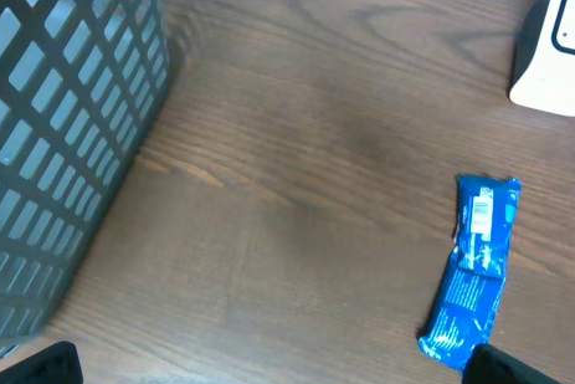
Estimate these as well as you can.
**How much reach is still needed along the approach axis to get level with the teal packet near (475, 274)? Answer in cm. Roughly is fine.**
25 centimeters.

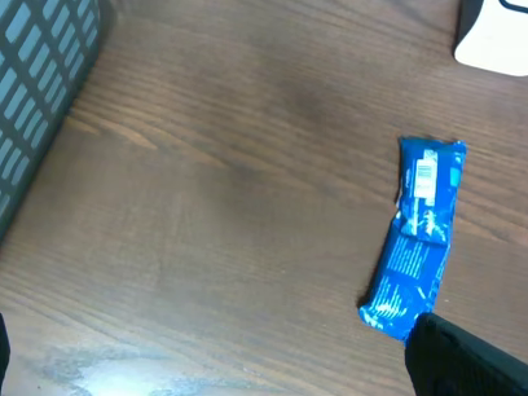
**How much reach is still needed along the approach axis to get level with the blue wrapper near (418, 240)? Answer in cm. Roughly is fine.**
25 centimeters.

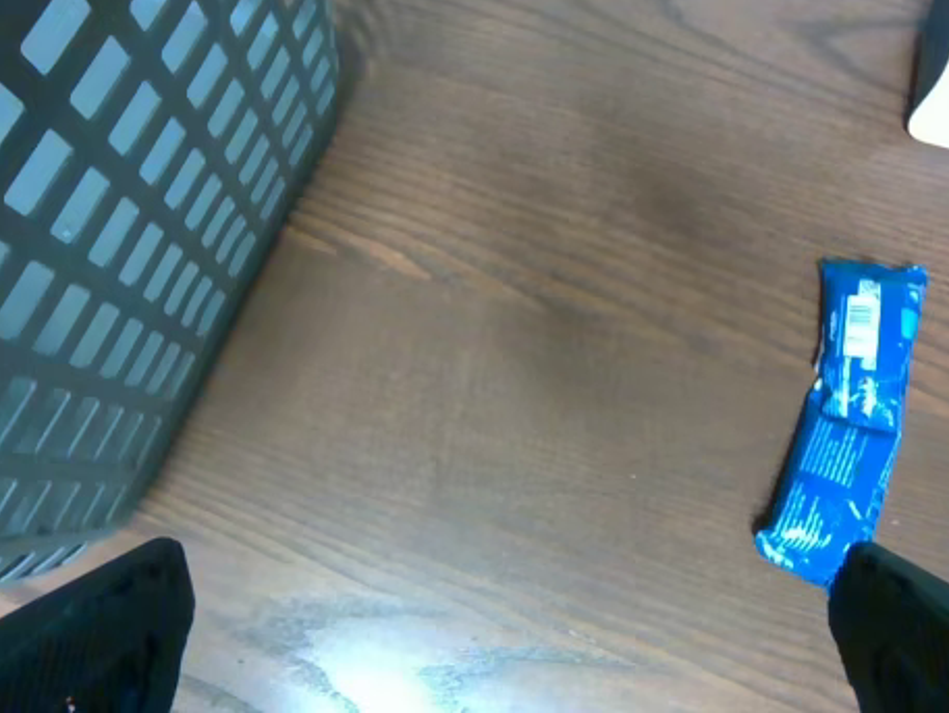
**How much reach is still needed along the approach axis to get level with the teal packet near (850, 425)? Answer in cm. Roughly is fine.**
25 centimeters.

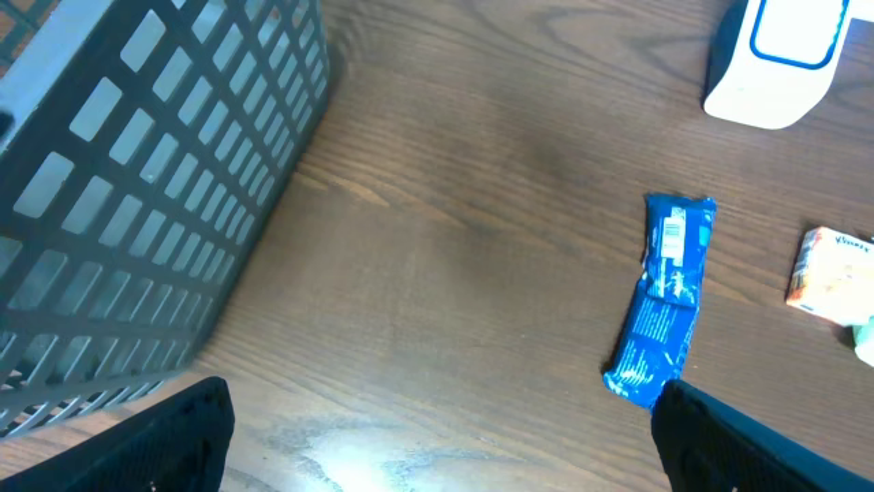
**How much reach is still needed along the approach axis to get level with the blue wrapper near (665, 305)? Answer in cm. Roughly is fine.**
24 centimeters.

